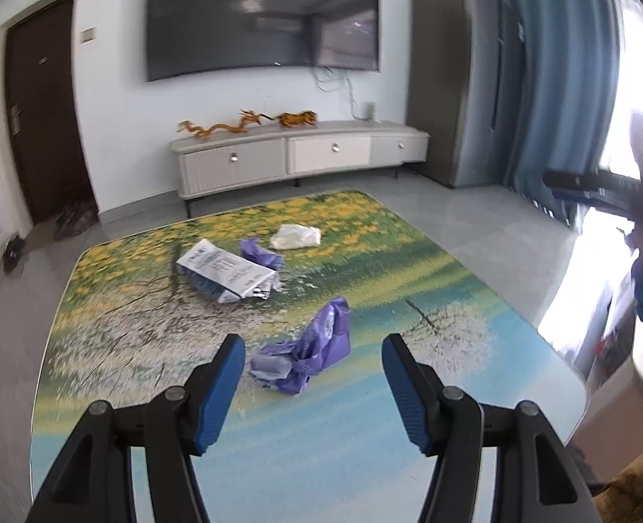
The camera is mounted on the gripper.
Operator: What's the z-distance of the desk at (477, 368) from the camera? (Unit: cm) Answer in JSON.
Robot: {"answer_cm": 23.9}
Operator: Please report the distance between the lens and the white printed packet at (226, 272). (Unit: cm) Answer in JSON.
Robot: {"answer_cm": 30.0}
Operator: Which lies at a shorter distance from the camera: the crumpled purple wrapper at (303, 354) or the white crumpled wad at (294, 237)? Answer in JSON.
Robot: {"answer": "crumpled purple wrapper"}
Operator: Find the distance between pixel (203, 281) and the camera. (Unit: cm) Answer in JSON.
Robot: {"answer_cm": 30.3}
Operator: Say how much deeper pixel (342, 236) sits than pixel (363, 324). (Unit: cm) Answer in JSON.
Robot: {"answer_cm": 14.6}
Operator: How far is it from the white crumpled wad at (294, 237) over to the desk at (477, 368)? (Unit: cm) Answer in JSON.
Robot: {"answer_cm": 30.0}
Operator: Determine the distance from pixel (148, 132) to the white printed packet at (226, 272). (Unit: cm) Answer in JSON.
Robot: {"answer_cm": 156.8}
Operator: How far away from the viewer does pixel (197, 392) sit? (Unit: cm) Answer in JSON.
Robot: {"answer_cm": 7.3}
